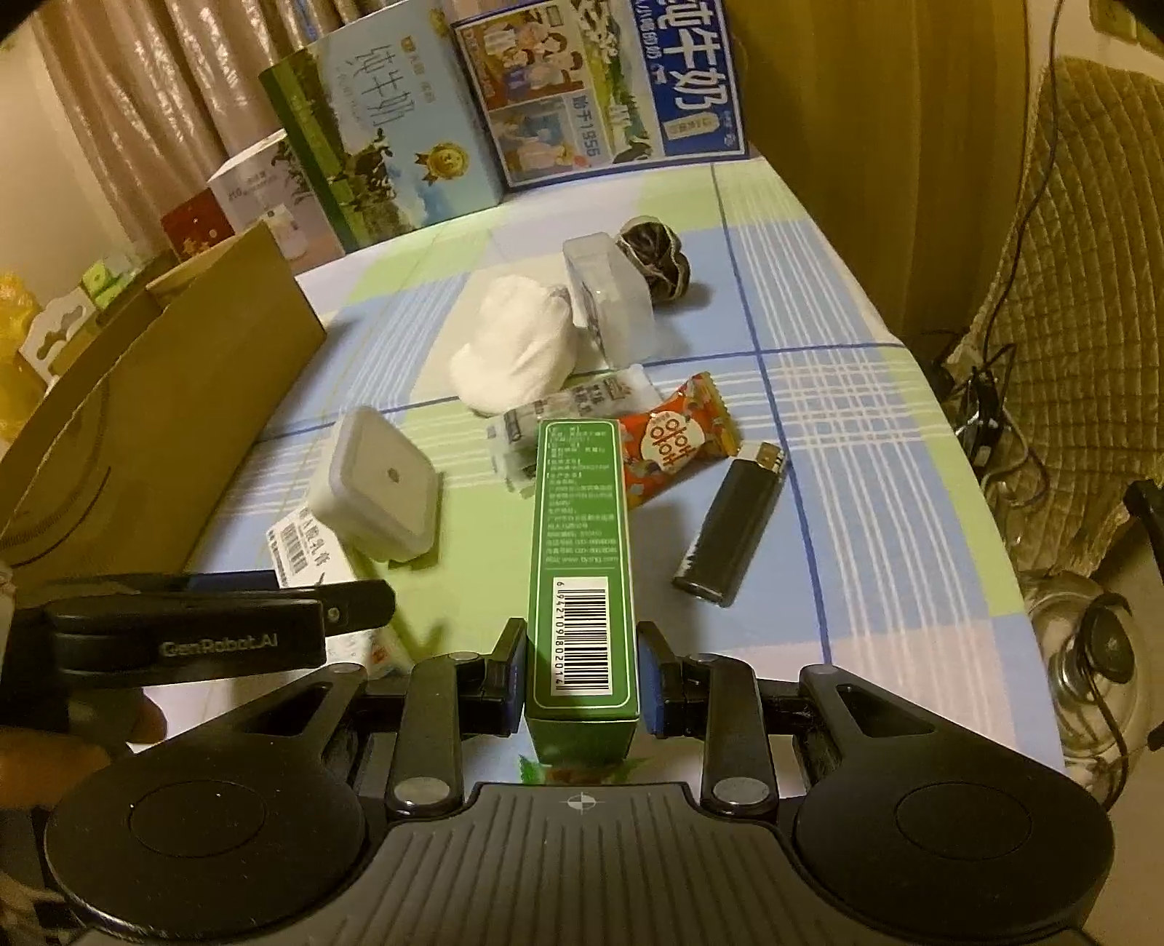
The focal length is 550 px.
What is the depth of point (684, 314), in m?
0.328
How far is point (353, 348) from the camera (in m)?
0.411
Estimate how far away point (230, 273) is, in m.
0.321
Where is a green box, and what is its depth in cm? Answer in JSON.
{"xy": [583, 672], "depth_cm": 11.4}
